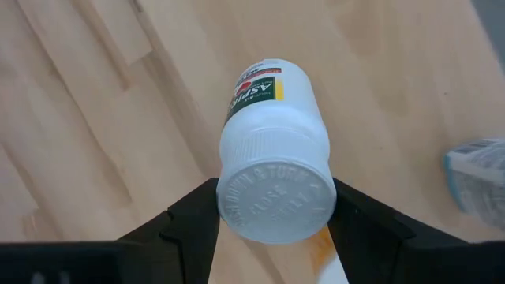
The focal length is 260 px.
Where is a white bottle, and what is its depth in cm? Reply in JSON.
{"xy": [276, 186], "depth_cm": 8.6}
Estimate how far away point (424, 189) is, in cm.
18.3
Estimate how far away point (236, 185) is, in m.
0.087
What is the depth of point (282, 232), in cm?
9.4
